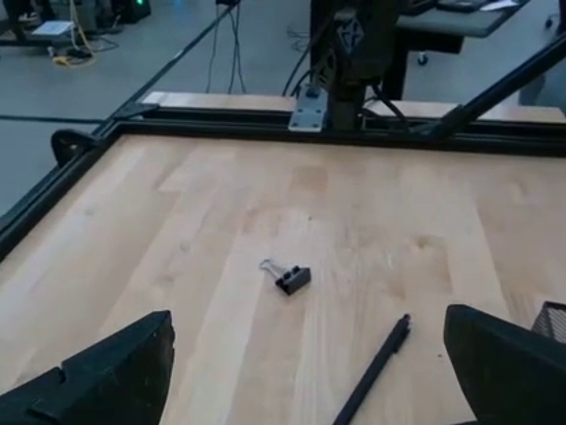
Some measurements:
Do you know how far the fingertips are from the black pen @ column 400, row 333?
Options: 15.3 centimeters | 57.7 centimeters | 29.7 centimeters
29.7 centimeters
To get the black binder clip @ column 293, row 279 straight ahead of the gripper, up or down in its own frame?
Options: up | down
down
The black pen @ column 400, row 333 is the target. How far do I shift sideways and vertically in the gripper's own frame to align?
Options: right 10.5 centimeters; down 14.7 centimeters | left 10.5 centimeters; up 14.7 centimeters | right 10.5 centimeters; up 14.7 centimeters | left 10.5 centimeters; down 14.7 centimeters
right 10.5 centimeters; down 14.7 centimeters
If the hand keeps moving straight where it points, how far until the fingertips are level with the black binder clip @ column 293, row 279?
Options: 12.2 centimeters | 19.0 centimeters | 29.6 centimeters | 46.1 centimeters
29.6 centimeters
